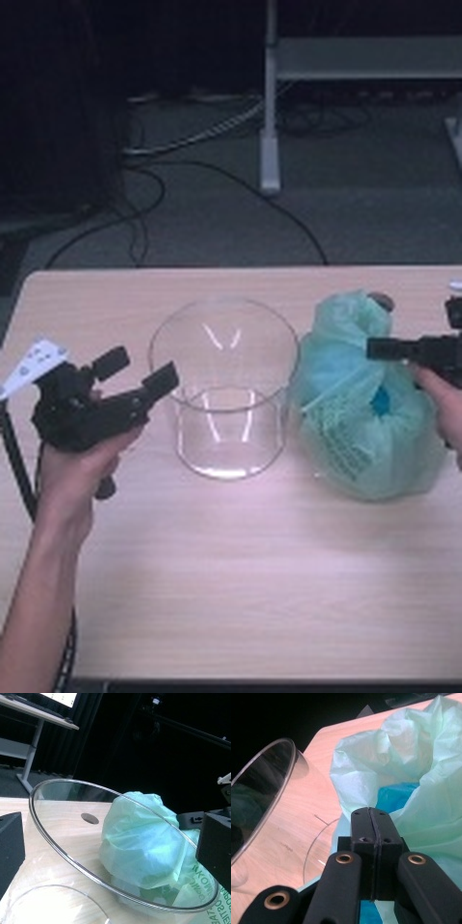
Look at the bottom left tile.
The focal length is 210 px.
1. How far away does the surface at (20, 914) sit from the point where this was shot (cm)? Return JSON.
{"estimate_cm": 12.5}
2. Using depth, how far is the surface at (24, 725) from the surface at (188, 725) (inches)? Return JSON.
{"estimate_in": 65.6}
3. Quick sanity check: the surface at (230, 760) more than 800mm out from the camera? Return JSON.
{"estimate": true}
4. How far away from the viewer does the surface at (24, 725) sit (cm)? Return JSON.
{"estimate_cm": 215.4}
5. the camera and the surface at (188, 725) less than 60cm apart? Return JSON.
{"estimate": false}
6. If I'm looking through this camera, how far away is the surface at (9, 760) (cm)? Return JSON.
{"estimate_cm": 228.5}
